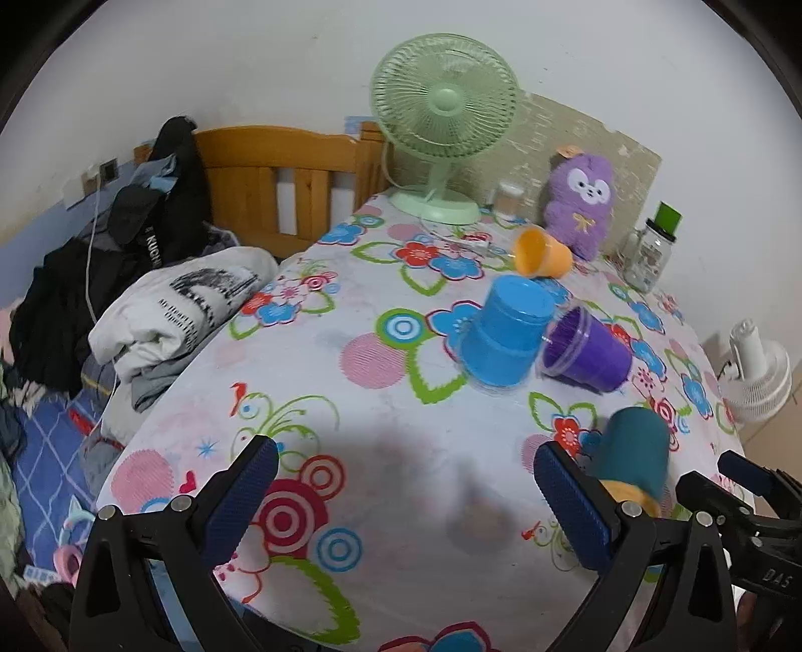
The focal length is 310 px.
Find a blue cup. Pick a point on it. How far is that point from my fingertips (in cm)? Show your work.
Where the fingertips would meet: pixel (402, 430), depth: about 13.1 cm
Blue cup: pixel (499, 345), depth: about 22.8 cm
Forward = object depth - fingertip depth = 22.8 - 13.1 = 9.7 cm
Right of the fingertips: about 7.4 cm
Down from the fingertips: about -3.8 cm
Total distance = sqrt(forward^2 + right^2 + down^2) = sqrt(9.7^2 + 7.4^2 + (-3.8)^2) = 12.8 cm
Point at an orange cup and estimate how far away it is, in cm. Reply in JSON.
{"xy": [539, 252], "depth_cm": 38.0}
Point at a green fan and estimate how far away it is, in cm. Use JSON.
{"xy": [444, 94], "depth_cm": 31.0}
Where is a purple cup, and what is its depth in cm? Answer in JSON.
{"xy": [583, 351], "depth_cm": 23.3}
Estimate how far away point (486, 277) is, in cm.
38.8
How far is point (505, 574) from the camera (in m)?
0.149
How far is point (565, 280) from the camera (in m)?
0.429
